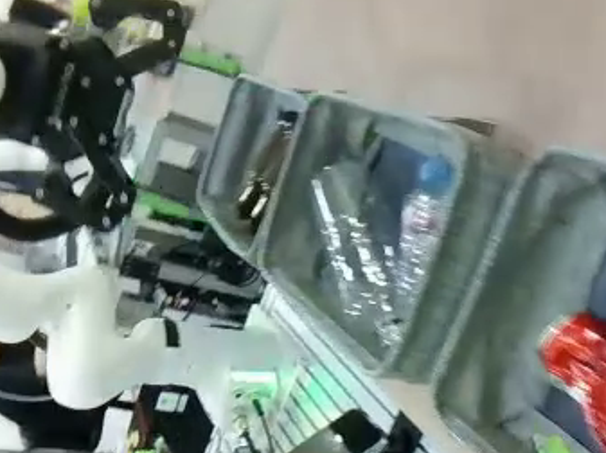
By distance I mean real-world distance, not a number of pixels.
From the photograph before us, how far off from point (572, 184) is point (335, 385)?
2.023 feet

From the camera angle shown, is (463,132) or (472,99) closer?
(463,132)

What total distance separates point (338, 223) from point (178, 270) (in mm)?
1920

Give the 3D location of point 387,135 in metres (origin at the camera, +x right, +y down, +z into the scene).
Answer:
(0.096, -0.104, 0.735)

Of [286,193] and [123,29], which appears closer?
[123,29]

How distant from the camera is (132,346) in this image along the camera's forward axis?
1.051 meters

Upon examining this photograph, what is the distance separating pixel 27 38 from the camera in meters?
0.358

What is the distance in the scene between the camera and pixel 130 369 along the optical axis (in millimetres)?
1057

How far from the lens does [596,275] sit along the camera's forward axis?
0.453 metres

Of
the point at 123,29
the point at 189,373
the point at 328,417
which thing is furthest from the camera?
the point at 189,373

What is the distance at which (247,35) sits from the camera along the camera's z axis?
2471 millimetres

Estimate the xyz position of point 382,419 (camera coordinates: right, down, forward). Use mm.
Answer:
(108, 264, 861)

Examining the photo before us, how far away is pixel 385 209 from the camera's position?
71.8 centimetres

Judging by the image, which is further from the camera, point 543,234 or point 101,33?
point 543,234

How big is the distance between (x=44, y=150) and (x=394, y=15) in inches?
22.01

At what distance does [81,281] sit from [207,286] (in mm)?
1693

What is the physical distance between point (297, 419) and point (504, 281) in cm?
65.1

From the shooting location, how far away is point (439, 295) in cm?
51.3

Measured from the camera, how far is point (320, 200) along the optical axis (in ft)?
2.543

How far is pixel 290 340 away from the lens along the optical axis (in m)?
1.131

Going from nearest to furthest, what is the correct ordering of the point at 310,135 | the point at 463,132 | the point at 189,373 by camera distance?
the point at 463,132 → the point at 310,135 → the point at 189,373

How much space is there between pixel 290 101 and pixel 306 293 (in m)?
0.385

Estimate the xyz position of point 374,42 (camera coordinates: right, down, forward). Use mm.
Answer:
(94, -247, 844)
